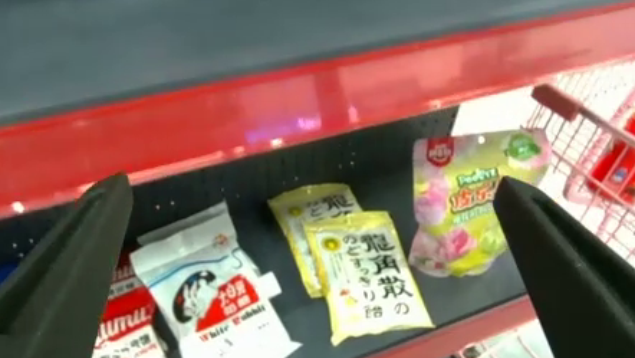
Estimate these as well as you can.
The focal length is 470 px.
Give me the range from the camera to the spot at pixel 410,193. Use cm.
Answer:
Around 77.8 cm.
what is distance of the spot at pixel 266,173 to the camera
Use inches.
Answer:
Around 27.9 in.
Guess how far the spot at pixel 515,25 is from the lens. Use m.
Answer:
Around 0.298 m.
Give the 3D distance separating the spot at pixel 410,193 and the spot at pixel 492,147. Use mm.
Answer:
Around 209 mm.
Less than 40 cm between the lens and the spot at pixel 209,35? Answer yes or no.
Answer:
Yes.
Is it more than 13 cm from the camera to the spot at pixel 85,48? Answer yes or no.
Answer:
Yes.
